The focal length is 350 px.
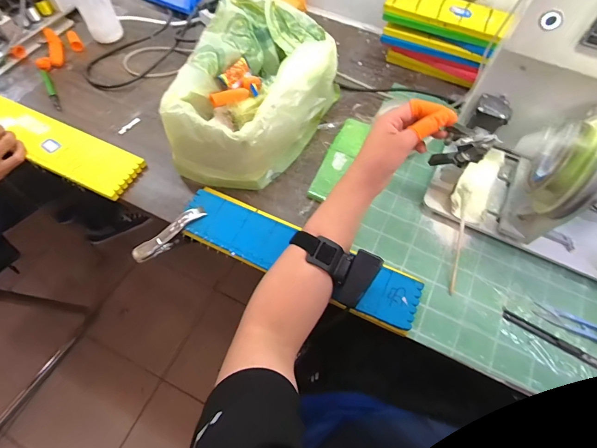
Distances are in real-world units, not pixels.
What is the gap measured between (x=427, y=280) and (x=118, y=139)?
552 mm

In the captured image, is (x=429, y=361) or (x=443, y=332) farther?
(x=429, y=361)

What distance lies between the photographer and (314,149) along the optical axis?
1.955ft

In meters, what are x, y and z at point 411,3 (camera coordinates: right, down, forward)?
(0.203, -0.397, 0.625)

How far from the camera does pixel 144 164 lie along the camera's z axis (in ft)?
1.846

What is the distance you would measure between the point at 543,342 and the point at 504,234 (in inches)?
5.79

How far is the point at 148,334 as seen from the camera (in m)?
1.088

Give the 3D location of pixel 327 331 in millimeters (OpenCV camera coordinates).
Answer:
(48, 177, 570)

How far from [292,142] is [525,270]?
0.399 m

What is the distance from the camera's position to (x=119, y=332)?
106.5cm

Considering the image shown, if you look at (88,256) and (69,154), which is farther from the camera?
(88,256)

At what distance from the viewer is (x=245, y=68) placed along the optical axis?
566 mm

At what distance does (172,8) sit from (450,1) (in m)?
0.554

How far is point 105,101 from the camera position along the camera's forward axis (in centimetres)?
63.1

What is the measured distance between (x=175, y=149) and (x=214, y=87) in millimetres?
118

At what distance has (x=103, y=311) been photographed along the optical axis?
108.7 cm

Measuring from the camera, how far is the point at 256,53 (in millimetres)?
577

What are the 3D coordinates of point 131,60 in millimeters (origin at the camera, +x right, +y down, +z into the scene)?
(-327, -320, 674)

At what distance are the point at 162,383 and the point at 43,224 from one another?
0.689 metres

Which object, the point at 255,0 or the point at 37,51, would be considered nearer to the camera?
the point at 255,0

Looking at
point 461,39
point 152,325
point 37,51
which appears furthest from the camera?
point 152,325

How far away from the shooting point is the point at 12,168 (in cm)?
54.1

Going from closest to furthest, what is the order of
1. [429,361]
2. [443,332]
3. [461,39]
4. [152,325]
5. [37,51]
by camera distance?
[443,332], [429,361], [461,39], [37,51], [152,325]
